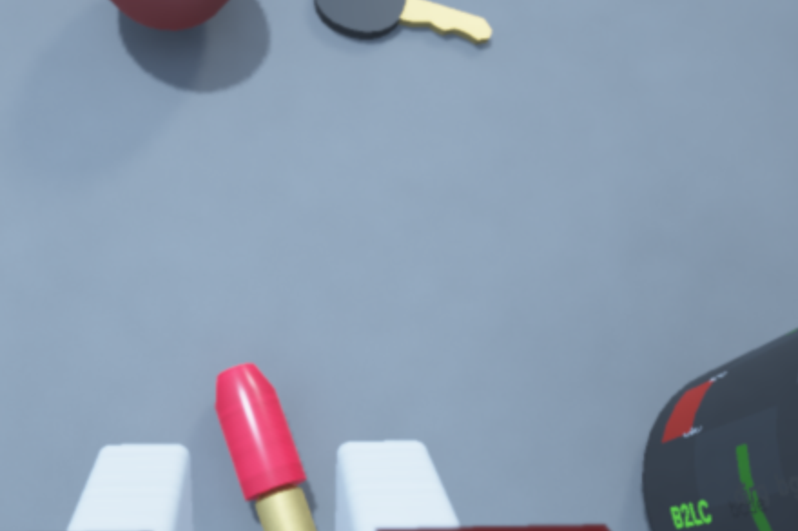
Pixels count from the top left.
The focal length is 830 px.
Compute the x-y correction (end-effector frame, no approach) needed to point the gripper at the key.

Right by 3.5 centimeters; up by 7.0 centimeters.

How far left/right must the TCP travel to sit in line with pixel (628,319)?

Right by 9.4 centimeters.

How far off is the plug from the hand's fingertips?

7.7 centimeters.

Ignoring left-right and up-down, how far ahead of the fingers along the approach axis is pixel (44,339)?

9.9 centimeters.

